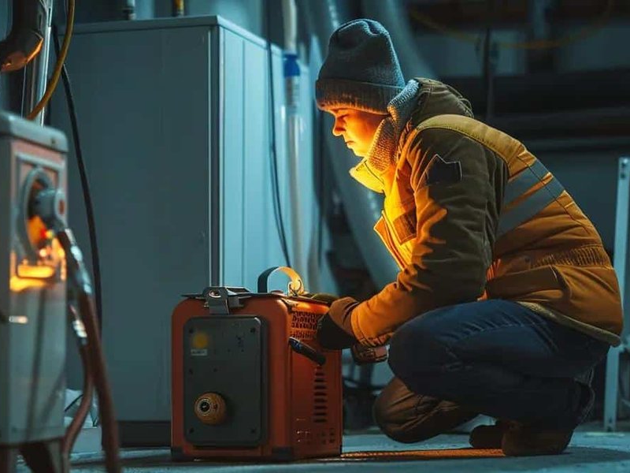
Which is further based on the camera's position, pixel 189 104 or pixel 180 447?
pixel 189 104

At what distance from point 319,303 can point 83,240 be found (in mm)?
1070

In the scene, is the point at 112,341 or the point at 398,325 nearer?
the point at 398,325

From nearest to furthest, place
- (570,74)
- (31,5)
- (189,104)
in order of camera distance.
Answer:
(31,5) < (189,104) < (570,74)

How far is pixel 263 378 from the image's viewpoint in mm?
2807

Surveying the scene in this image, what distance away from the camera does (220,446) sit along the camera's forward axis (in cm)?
285

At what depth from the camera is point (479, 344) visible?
275 cm

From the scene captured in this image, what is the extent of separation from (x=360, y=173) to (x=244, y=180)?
3.25 ft

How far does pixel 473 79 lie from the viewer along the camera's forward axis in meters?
5.37

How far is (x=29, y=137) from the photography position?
197 cm

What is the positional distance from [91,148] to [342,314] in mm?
1321

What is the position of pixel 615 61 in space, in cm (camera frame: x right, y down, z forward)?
(120, -70, 549)

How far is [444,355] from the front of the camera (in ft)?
9.03

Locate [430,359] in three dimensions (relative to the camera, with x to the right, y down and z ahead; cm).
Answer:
(23, 25, 277)

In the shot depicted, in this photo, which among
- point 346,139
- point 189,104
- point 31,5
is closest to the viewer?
point 31,5

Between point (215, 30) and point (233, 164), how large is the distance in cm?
38

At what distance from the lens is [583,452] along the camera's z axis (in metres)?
2.97

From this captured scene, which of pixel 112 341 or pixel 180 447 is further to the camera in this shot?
pixel 112 341

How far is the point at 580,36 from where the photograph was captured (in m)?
5.49

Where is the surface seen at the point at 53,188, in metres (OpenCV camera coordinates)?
(-0.38, -0.07, 2.02)

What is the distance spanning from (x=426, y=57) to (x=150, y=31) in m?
2.01

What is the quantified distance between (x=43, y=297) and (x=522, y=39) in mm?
3881

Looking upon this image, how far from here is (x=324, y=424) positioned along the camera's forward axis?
9.64 feet
